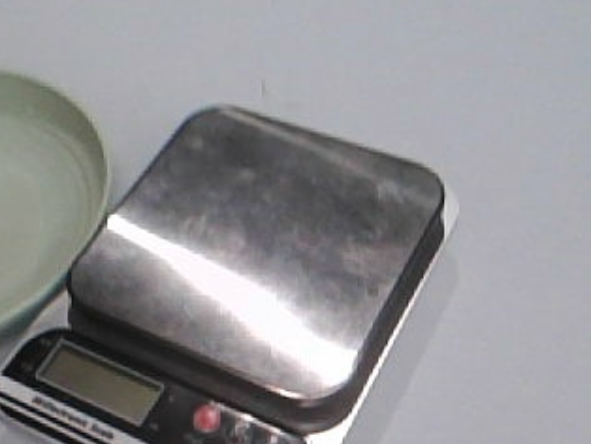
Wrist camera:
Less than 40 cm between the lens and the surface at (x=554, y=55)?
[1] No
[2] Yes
[1] No
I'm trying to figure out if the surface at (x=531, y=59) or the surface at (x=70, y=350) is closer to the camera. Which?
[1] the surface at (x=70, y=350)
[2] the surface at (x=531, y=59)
[1] the surface at (x=70, y=350)
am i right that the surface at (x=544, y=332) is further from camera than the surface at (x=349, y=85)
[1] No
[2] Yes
[1] No
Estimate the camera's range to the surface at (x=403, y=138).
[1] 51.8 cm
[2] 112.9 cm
[1] 51.8 cm
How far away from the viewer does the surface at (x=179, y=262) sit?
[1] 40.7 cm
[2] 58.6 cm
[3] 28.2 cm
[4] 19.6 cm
[1] 40.7 cm
